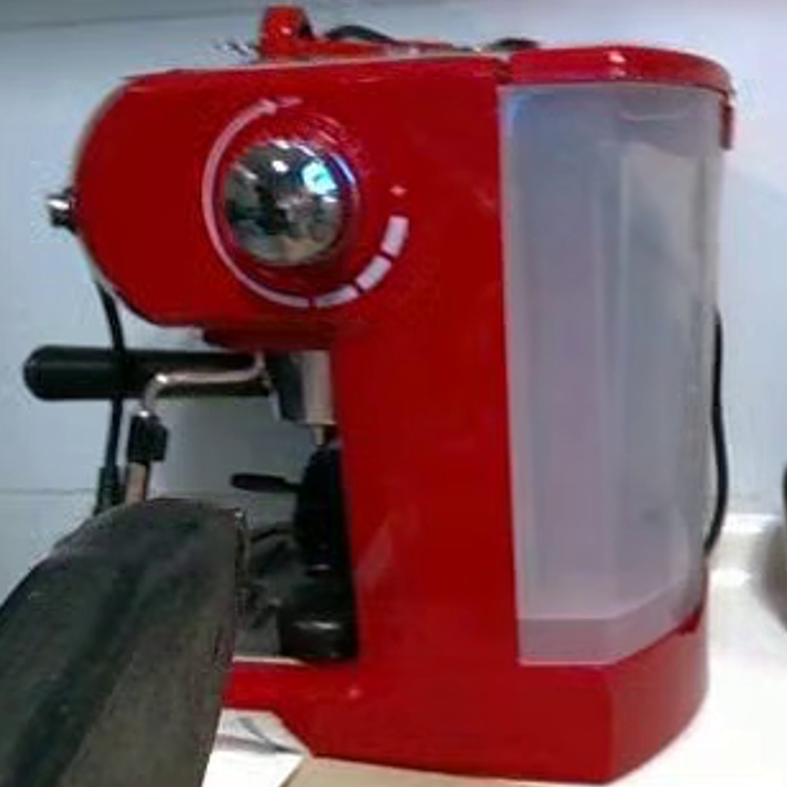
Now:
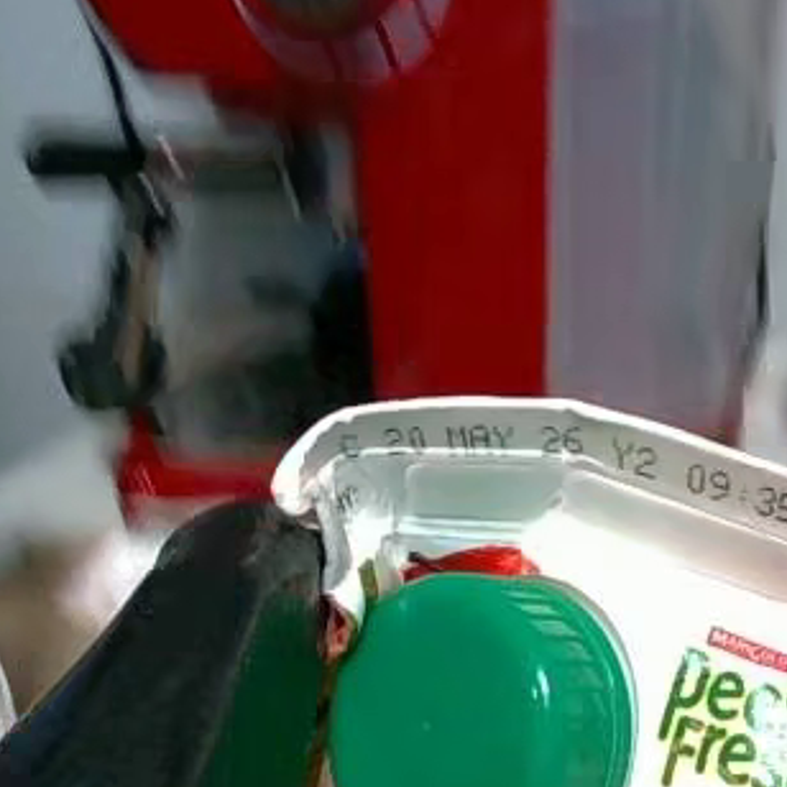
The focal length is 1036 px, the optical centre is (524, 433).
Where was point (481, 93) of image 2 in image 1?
[445, 322]
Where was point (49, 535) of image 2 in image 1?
hidden
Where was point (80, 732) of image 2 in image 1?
on the gripper
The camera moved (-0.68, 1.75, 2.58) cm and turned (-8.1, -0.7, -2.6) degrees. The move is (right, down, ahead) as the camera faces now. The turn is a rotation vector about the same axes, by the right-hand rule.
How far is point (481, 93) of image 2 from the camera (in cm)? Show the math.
Same point in image 1: (445, 322)
Lens distortion: small
Corrected for the turn = (445, 322) rotated by (8.1, 0.7, 2.6) degrees = (464, 167)
Shift in y = 167 - 93 = 74 px
Pixels from centre = 167 - 433 = -266 px
Depth = (focal length * move down - pixels from centre * move ahead) / shift = (1036 * 1.75 - (-266) * 2.58) / 74 = (1813 - (-686.28)) / 74 = 2499.28 / 74 = 33.8 cm
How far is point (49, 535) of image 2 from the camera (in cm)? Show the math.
Same point in image 1: hidden, so can't triangulate
Estimated depth ≈ 42.8 cm
